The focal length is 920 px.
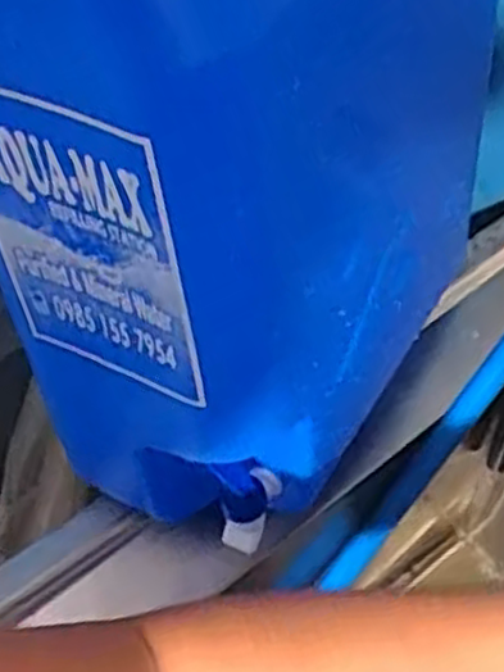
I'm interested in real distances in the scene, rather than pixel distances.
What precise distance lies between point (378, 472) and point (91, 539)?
20.0 cm

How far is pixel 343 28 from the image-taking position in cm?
37.0

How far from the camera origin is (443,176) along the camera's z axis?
56.0 centimetres

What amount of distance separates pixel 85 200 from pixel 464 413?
1.167 ft

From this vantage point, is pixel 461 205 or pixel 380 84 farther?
pixel 461 205

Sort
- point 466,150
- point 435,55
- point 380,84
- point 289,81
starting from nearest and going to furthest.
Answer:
point 289,81 < point 380,84 < point 435,55 < point 466,150

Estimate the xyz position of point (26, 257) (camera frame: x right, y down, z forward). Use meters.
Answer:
(-0.105, -0.037, 0.431)

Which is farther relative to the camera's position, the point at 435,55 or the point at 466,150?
the point at 466,150

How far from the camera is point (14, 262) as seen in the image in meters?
0.44

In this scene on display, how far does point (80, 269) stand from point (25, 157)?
6.1 centimetres

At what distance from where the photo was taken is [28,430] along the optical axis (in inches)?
28.96

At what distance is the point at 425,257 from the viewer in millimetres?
572

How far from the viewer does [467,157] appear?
23.59 inches

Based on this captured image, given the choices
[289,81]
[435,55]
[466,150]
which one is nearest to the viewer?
[289,81]

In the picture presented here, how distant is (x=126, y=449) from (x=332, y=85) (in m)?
0.24

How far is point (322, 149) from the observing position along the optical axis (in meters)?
0.39

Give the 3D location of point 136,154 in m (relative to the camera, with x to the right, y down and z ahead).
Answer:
(-0.042, -0.066, 0.332)

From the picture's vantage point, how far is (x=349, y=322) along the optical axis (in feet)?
1.60

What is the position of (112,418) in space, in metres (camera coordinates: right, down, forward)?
(-0.076, 0.045, 0.503)

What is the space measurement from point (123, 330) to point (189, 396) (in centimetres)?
4.4

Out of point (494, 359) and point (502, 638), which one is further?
point (494, 359)

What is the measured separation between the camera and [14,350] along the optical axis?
71.5 centimetres

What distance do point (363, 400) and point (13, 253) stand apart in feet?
0.79
